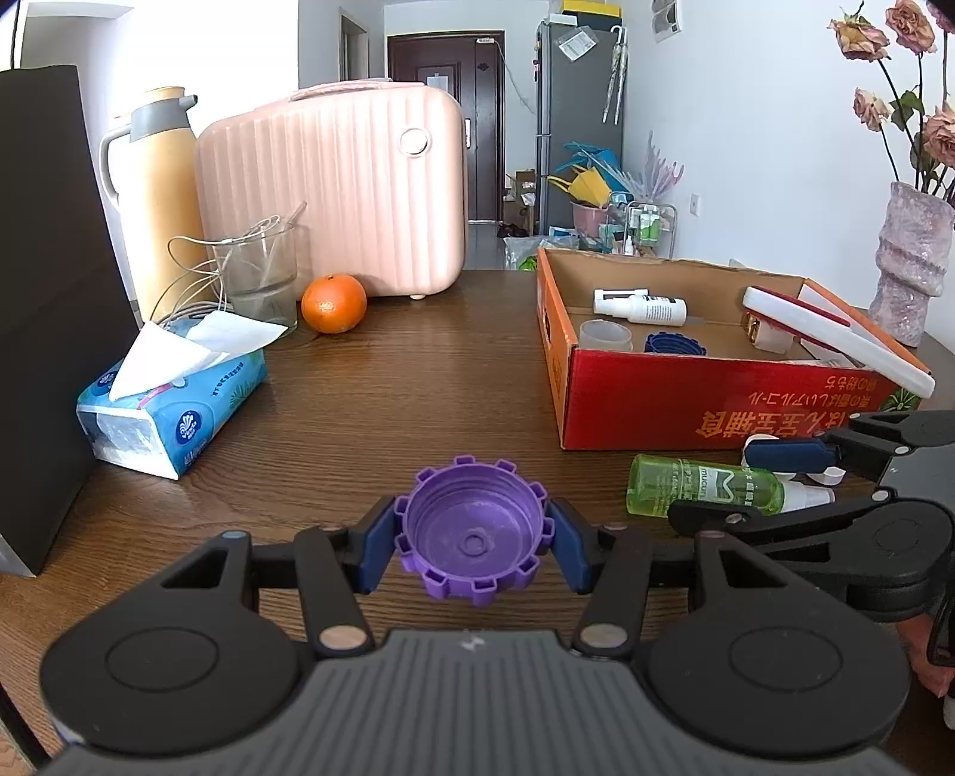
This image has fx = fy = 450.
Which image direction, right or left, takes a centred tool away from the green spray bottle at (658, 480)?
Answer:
left
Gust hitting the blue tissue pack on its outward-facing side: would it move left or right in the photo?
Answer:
right
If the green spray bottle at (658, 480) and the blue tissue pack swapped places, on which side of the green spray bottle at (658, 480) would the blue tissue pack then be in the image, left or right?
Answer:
right
